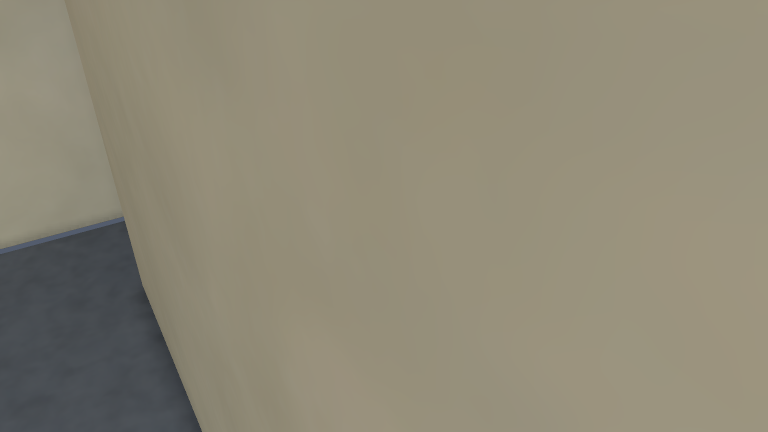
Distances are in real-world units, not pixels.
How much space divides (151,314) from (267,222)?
119.0 centimetres

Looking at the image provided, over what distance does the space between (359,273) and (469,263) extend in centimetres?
7.4

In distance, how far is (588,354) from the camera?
0.402 ft

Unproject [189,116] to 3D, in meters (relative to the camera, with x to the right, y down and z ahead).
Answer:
(-0.136, -0.070, 0.399)

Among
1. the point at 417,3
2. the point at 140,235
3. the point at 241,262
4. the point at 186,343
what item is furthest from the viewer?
the point at 140,235

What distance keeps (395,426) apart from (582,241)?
0.475ft

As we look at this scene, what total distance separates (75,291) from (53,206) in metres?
0.280

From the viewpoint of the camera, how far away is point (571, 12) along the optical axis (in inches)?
3.99

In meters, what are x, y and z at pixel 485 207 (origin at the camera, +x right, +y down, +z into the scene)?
(0.025, -0.002, 0.139)

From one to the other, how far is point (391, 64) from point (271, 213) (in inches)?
6.15

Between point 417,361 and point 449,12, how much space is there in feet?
0.383

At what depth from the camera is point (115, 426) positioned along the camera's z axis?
3.674 ft

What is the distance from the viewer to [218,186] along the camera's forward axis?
383mm

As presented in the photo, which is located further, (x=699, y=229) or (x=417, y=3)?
(x=417, y=3)

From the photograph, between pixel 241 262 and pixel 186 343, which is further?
pixel 186 343

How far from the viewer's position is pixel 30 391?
3.858ft

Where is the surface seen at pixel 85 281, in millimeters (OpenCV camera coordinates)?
(-756, 166, 1445)

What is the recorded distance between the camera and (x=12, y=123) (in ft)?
4.543

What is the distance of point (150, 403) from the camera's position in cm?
116.6

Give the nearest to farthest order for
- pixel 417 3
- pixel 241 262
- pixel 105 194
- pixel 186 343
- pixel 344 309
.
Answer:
pixel 417 3 < pixel 344 309 < pixel 241 262 < pixel 186 343 < pixel 105 194

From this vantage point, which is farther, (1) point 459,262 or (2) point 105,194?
(2) point 105,194

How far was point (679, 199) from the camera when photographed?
0.094m

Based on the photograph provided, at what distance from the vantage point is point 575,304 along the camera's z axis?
122 millimetres
